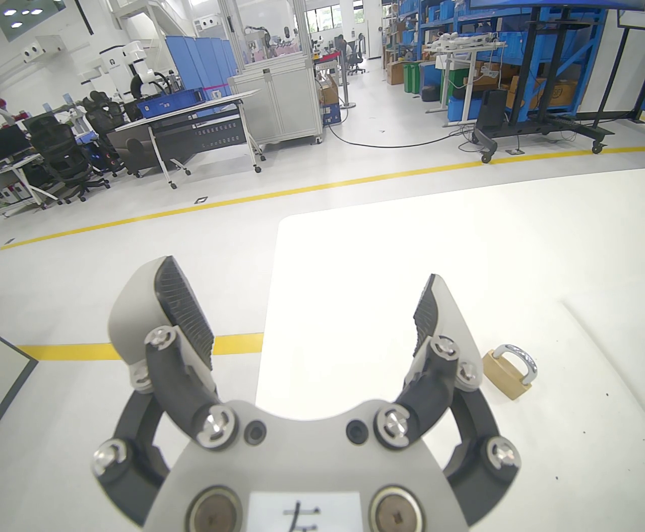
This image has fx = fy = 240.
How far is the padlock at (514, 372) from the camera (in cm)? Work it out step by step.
Actual span: about 4.7 cm
Opposite edges: (492, 350), (530, 388)
Span in pixels = sqrt((530 - 492)^2 + (388 - 350)^2) = 54 px
Depth = focal length * actual span / span in pixels = 240 * 4.7 / 54 = 20.9 cm
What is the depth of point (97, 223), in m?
2.497
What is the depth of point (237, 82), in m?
2.612
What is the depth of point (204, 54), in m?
4.701
